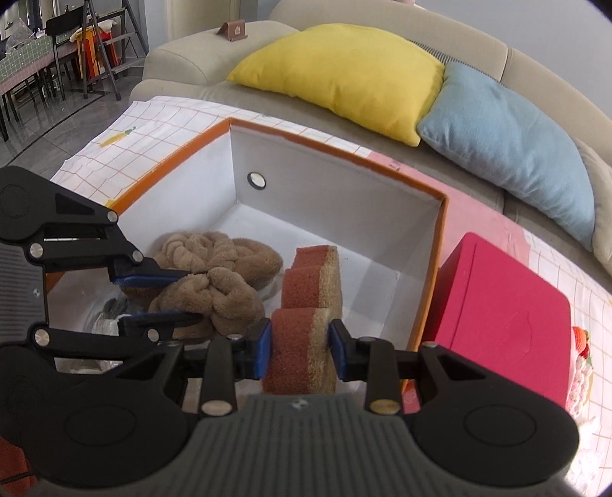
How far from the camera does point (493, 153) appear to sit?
14.75 inches

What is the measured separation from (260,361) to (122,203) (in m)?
0.162

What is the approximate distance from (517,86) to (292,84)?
2.944 ft

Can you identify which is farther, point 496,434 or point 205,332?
point 205,332

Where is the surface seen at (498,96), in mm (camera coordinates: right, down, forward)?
(432, -355, 441)

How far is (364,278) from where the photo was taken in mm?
291

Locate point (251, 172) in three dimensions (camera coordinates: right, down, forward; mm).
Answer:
(-53, -91, 293)

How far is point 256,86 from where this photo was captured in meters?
0.542

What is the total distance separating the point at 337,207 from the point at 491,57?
1057 millimetres

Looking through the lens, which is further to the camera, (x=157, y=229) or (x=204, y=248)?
(x=157, y=229)

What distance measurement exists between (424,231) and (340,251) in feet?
0.323

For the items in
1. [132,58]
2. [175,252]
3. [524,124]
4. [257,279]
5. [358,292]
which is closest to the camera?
[175,252]

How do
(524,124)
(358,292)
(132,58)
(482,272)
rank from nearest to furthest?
1. (482,272)
2. (358,292)
3. (524,124)
4. (132,58)

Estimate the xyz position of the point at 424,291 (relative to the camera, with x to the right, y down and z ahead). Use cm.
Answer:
(7.4, 2.0, 16.2)

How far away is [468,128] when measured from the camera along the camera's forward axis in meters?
0.385

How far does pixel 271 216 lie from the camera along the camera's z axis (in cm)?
32.8

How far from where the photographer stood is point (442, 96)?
1.416 feet

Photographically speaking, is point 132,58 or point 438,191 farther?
point 132,58

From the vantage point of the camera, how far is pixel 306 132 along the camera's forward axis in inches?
18.21

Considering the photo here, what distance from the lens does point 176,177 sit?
223mm

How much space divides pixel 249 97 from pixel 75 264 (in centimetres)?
57.6

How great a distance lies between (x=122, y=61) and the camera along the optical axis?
1600 millimetres

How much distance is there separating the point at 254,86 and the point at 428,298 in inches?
23.10
